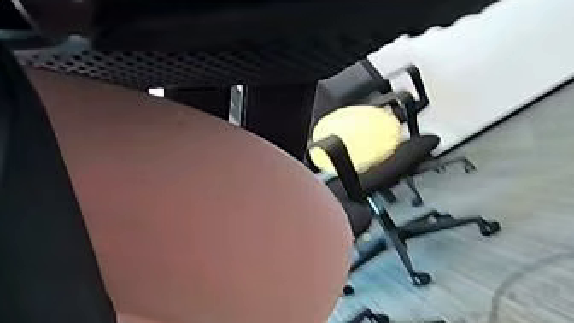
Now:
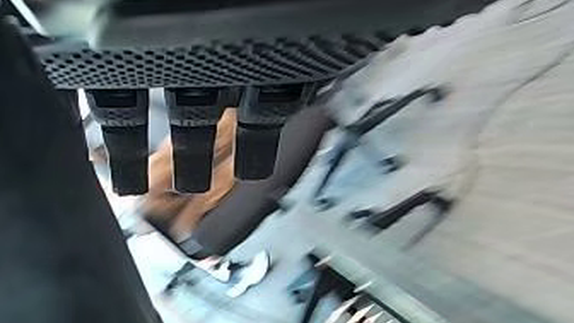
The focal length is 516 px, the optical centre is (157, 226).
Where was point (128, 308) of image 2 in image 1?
on the gripper
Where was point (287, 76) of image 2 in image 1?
on the gripper
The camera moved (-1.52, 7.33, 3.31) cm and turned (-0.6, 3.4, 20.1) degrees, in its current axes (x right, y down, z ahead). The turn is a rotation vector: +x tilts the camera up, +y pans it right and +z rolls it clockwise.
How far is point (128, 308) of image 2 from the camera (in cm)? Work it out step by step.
Same point in image 1: it moves with the camera, so can't triangulate
Depth by eye ~ 6.8 cm
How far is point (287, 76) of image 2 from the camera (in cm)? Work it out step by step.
Same point in image 1: it moves with the camera, so can't triangulate
Depth by eye ~ 8.0 cm
